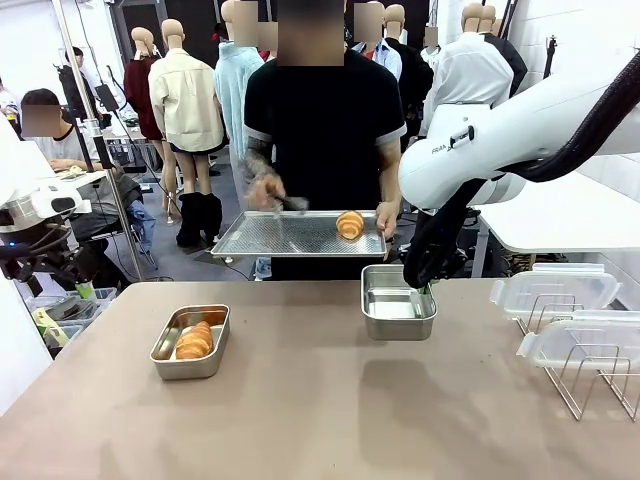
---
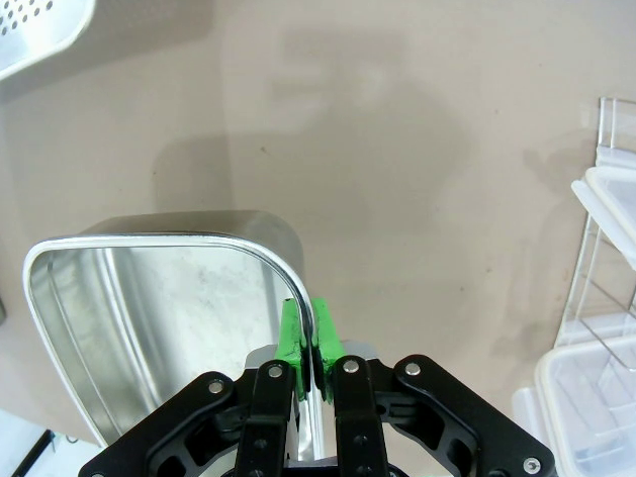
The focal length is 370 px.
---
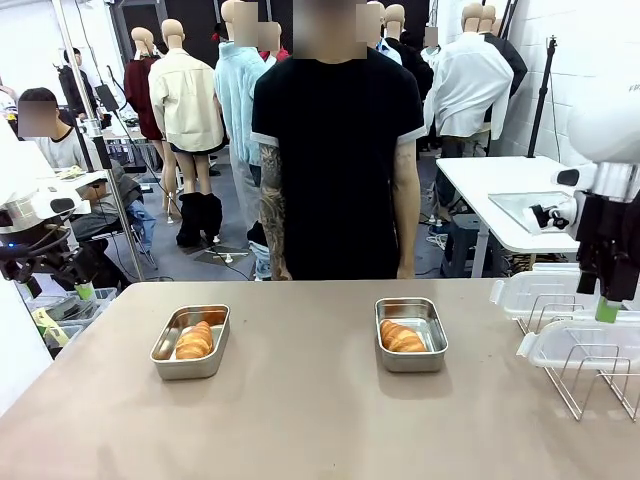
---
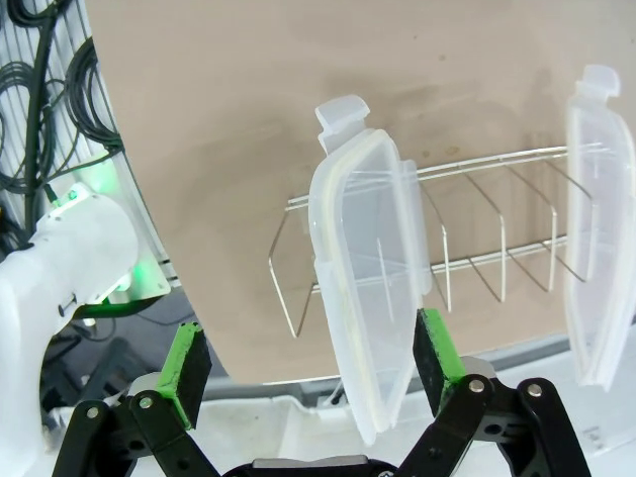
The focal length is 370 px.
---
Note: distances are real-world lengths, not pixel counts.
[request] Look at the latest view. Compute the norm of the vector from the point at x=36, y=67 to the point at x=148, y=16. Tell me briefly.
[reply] 29.9 cm
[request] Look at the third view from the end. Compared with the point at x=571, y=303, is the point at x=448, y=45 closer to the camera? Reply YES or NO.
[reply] YES.
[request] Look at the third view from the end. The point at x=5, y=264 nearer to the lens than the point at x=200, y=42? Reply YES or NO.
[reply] NO.
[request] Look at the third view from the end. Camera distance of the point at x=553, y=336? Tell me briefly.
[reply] I'd estimate 27.7 cm.
